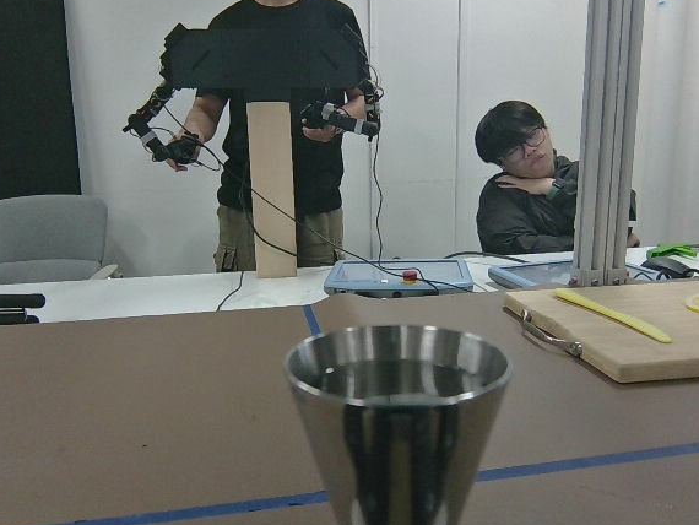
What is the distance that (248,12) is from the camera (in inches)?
64.83

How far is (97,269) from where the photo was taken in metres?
2.136

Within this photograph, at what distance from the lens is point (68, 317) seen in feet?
3.460

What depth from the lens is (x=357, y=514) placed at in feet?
0.691

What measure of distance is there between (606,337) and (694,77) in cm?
245.0

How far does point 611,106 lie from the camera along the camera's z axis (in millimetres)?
715

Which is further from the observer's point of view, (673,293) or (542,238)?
(542,238)

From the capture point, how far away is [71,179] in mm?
2361

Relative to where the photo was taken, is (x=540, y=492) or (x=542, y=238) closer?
(x=540, y=492)

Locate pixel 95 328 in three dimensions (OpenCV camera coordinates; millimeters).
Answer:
(-293, 76, 657)

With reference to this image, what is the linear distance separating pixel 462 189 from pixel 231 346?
7.547 feet

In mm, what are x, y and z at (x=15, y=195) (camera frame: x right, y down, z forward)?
(-1356, -271, 2310)

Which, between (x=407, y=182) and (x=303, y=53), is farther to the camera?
(x=407, y=182)

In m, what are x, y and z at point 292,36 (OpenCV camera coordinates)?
(-0.122, -0.486, 1.223)

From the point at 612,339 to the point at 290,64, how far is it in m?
0.944

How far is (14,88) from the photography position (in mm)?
2239

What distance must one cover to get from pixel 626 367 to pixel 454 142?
233.0 centimetres

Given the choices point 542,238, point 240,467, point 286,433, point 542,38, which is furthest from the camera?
point 542,38

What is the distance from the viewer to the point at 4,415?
44.6 centimetres

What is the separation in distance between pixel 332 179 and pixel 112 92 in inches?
50.59

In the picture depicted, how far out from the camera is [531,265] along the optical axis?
124.2cm

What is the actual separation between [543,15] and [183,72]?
2.049 meters

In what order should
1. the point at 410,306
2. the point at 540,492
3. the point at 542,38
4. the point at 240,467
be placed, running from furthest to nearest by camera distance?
the point at 542,38
the point at 410,306
the point at 240,467
the point at 540,492
